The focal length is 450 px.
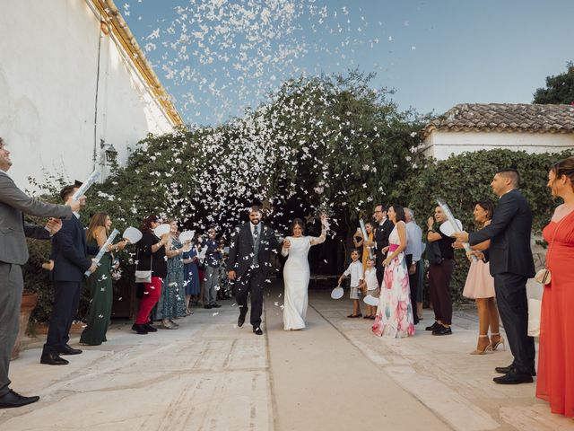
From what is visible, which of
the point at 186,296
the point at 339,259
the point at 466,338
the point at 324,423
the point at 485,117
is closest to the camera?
the point at 324,423

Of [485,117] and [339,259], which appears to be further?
[339,259]

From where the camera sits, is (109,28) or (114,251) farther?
(109,28)

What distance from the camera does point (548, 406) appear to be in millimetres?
3133

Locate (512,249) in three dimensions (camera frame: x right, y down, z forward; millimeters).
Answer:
(1957, 292, 3896)

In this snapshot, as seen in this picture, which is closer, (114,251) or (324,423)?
(324,423)

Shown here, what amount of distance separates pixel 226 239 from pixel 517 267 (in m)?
12.3

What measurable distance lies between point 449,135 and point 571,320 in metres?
8.56

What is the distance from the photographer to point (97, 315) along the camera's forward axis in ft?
18.6

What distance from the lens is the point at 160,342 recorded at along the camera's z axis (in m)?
5.97

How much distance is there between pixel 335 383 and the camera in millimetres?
3752

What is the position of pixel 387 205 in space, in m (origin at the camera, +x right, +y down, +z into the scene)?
(2.41, -0.25, 10.83)

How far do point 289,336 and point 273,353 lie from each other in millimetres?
1275

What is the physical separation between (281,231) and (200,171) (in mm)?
11411

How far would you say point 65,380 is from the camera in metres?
3.98

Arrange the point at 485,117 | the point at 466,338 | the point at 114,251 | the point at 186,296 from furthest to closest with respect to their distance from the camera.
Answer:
the point at 485,117
the point at 186,296
the point at 114,251
the point at 466,338

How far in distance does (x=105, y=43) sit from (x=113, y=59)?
0.56 meters

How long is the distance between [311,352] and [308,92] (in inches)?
301

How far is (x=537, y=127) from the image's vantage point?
11039 mm

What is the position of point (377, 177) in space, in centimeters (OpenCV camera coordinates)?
(219, -92, 1089)

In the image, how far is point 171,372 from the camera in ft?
13.9

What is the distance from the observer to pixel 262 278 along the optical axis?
7.00m

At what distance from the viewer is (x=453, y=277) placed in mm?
9844
